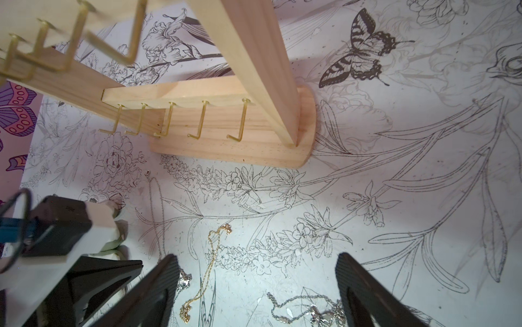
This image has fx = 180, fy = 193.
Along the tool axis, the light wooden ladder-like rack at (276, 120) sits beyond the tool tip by 7.3 centimeters.
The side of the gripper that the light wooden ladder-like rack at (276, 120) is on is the right.
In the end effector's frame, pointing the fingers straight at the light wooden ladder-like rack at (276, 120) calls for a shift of 1.4 centimeters to the right and 5.1 centimeters up.
